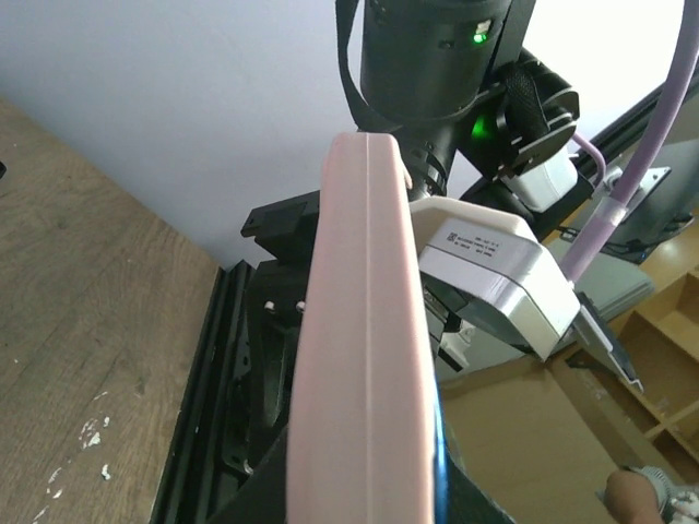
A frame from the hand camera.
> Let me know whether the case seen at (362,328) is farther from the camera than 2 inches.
yes
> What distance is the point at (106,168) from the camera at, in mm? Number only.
655
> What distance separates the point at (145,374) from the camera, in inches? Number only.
16.6
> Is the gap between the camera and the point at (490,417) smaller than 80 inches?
no
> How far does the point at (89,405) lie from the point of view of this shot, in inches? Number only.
14.0
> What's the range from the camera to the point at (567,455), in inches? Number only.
111.5
